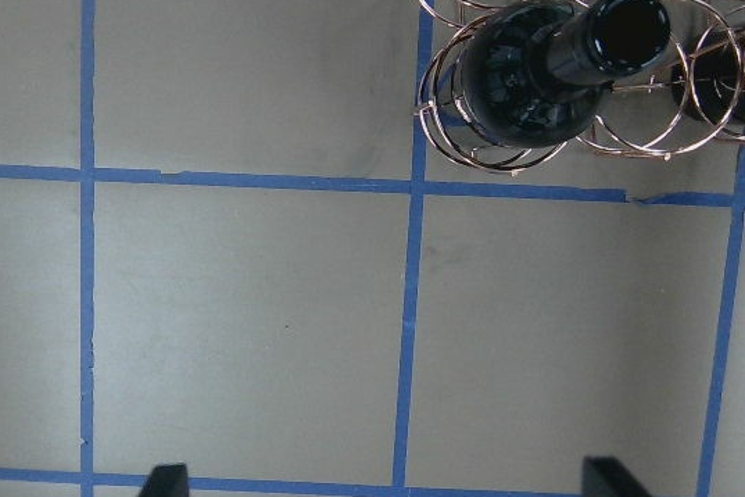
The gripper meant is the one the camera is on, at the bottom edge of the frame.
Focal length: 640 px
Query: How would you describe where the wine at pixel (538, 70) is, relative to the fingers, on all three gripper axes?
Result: Right: 0.076m, up: 0.119m and forward: 0.126m
